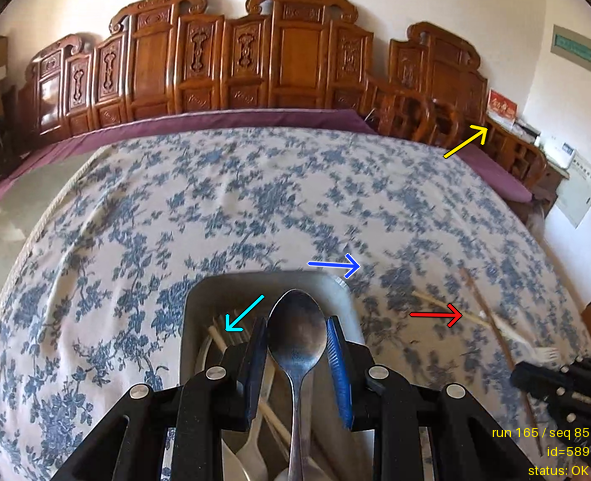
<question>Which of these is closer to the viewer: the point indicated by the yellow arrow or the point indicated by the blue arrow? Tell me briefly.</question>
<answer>Looks like the point indicated by the blue arrow.</answer>
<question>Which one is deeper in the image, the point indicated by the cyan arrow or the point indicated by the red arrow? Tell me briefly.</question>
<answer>The point indicated by the red arrow is the farther one.</answer>
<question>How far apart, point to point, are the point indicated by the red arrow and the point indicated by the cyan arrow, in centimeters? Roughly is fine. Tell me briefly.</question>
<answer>Roughly 25 centimeters in a straight line.</answer>
